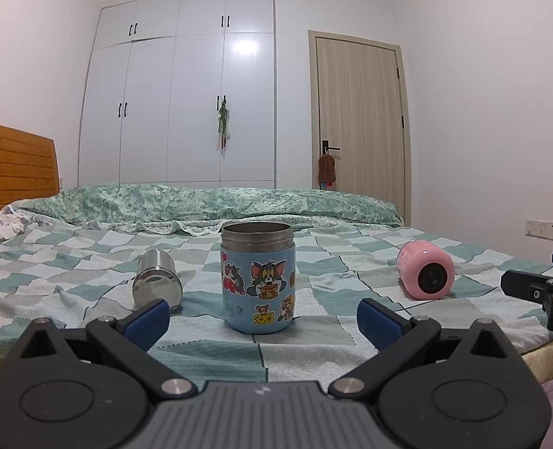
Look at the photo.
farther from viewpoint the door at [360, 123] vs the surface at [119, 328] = the door at [360, 123]
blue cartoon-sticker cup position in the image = [258, 277]
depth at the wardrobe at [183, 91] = 7.1 ft
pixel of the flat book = not in the image
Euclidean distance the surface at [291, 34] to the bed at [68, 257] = 8.1 ft
